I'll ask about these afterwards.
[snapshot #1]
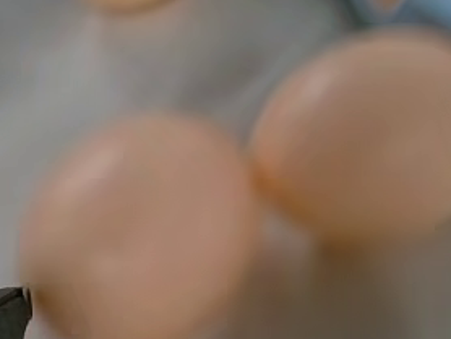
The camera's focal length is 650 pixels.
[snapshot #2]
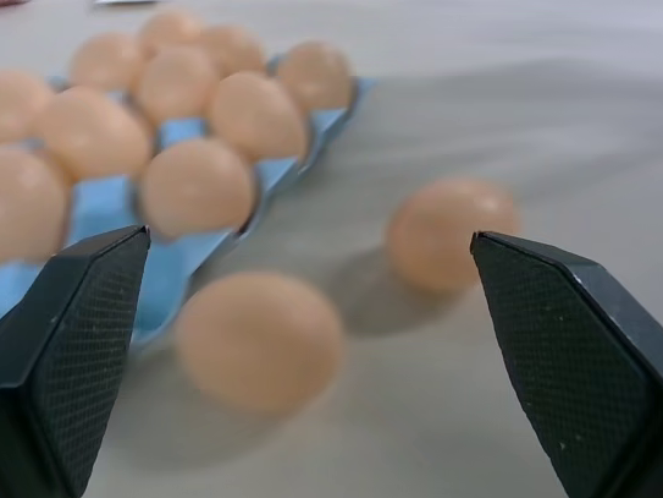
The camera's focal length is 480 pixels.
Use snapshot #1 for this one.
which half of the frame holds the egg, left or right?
left
